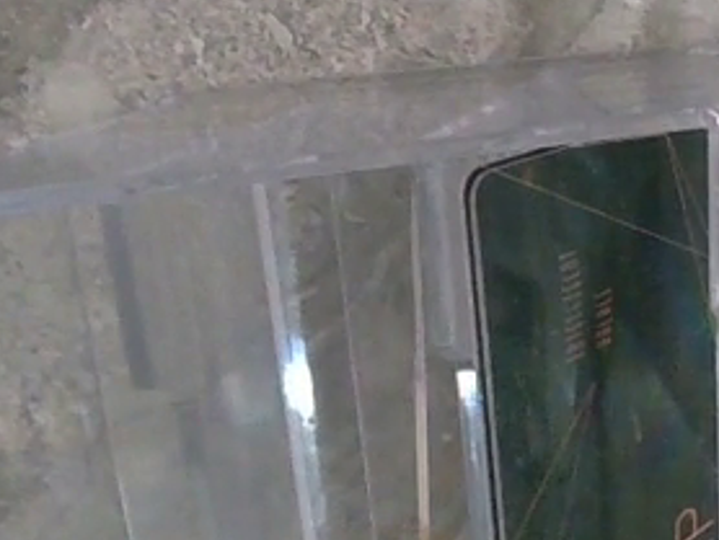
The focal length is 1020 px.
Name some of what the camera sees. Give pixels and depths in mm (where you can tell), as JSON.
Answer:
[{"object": "dark credit card", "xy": [601, 370], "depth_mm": 131}, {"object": "thin pale credit card", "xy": [420, 422]}, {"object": "clear plastic tray", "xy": [32, 396]}]

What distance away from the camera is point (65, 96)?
163 millimetres

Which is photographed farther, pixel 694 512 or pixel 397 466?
pixel 397 466

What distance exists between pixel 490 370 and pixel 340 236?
0.170ft

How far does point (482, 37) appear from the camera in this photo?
153mm

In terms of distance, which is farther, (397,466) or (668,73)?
(397,466)

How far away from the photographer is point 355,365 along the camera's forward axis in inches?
6.73

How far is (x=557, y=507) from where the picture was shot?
130 mm

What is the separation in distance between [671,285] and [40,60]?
0.336ft

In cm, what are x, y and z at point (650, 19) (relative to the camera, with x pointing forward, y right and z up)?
(14.9, 4.4, 3.8)

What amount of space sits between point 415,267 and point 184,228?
38 millimetres

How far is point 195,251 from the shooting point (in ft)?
0.552

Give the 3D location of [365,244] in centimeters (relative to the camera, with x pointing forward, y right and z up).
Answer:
(16.5, 0.1, 0.4)

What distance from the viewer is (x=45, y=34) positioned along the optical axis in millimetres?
160

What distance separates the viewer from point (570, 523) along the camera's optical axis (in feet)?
0.435

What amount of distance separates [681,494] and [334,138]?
7.3 cm

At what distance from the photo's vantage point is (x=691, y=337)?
0.140 metres
